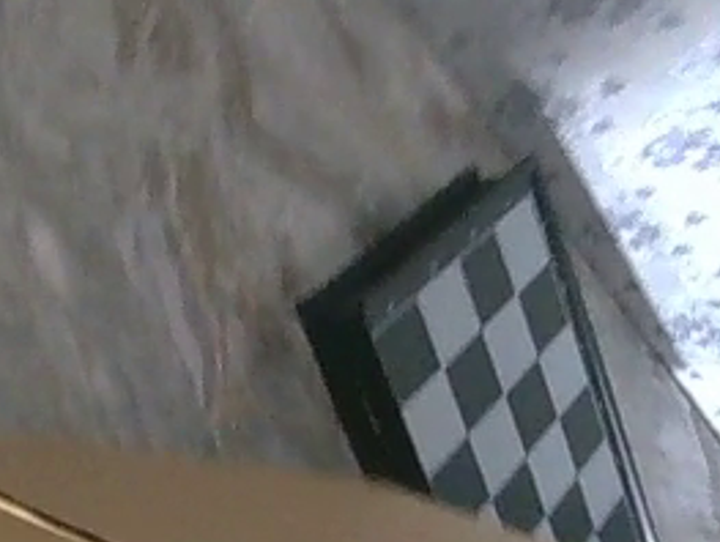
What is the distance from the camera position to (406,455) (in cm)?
52.7

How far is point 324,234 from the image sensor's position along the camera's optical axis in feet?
1.791

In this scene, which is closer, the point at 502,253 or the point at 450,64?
the point at 502,253

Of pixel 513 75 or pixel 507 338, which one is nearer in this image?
pixel 507 338

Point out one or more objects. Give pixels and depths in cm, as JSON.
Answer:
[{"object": "black-and-white checkered board", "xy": [496, 373], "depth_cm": 58.0}]

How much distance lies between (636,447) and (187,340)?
1.381 ft

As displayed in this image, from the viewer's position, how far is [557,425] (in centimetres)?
62.2

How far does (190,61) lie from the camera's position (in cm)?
48.9

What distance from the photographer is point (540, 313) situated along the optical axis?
0.618 meters

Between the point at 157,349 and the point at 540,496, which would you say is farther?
the point at 540,496

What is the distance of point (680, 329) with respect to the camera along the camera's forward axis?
78.6 centimetres

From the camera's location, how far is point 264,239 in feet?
1.686

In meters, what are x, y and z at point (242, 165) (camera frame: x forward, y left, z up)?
(0.507, 0.056, 0.049)

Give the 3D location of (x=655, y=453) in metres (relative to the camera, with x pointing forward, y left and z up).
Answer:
(0.800, -0.212, -0.133)

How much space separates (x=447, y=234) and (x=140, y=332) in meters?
0.178

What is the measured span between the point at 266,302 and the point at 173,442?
0.087 meters

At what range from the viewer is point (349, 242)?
0.560 m

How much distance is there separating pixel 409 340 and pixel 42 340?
0.611 feet
